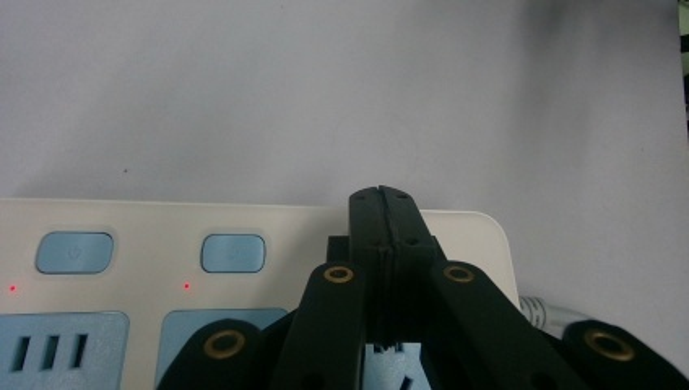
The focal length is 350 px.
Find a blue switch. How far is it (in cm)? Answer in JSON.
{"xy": [75, 252], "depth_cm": 9.7}
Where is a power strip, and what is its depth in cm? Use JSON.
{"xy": [153, 280], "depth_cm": 9.8}
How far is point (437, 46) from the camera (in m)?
0.184
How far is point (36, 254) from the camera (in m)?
0.096
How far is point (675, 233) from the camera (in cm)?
17.4
